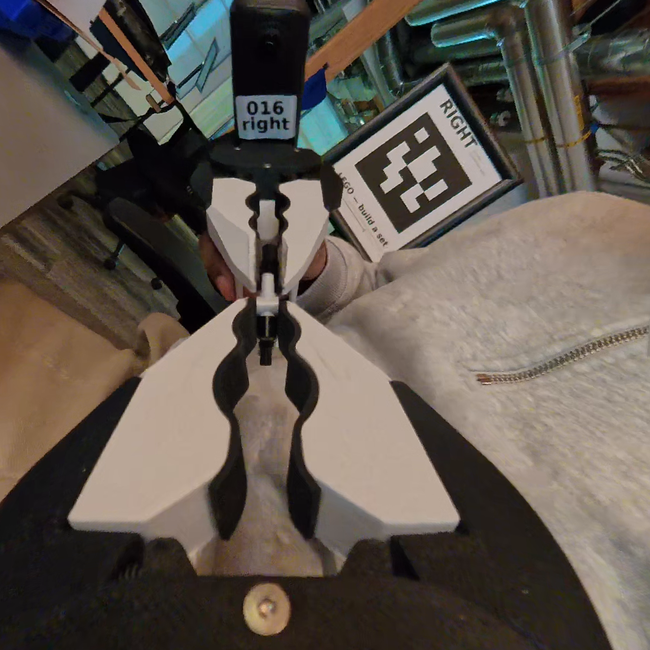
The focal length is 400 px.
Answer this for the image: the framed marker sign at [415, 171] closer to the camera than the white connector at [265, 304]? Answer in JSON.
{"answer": false}
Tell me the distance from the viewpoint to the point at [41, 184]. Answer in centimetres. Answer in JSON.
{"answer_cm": 24.9}
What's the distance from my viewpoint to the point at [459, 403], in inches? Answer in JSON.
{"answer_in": 9.0}
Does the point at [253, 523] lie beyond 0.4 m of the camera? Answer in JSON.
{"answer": false}
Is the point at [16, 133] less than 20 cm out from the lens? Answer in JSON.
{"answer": false}
